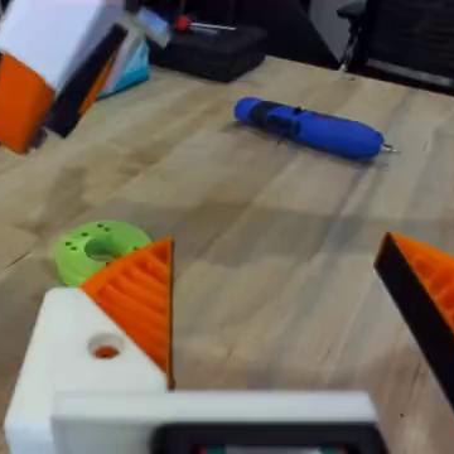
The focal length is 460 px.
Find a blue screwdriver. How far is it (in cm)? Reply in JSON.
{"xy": [307, 129], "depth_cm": 60.3}
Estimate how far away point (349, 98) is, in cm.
77.1
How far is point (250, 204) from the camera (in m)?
0.512
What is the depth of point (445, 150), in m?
0.631
